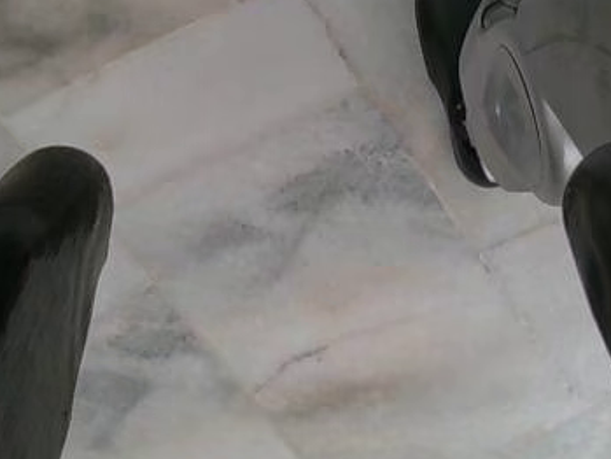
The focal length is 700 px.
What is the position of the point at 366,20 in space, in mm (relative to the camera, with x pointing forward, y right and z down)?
(553, 50, -167)

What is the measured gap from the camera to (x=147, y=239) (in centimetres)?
64.0

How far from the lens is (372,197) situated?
606mm

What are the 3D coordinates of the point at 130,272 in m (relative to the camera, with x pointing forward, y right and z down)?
(0.653, -0.161, 0.039)

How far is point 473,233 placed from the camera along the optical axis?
60.7 cm

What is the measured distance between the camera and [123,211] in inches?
24.92

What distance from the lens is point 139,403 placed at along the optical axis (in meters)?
0.703

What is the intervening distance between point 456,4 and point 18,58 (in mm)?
369

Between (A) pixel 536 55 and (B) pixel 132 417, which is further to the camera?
(B) pixel 132 417

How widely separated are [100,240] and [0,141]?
0.581 m

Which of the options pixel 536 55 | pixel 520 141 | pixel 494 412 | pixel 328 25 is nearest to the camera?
pixel 536 55

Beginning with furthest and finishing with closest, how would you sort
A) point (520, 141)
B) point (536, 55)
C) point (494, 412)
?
point (494, 412) > point (520, 141) > point (536, 55)

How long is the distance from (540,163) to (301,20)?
0.363 meters

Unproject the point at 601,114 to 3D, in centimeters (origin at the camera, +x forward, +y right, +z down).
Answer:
(16.8, 7.1, -2.7)

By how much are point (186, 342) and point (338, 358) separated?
0.143m

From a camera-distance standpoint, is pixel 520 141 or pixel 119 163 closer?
pixel 520 141

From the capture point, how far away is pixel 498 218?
60.0 cm

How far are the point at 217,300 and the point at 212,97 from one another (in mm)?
188

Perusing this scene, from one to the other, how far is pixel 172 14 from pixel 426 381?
394 millimetres

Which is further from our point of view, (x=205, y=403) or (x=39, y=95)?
(x=205, y=403)

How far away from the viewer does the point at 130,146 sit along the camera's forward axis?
0.610m

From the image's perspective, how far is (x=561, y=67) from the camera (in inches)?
7.52

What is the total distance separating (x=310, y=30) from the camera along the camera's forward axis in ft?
1.837
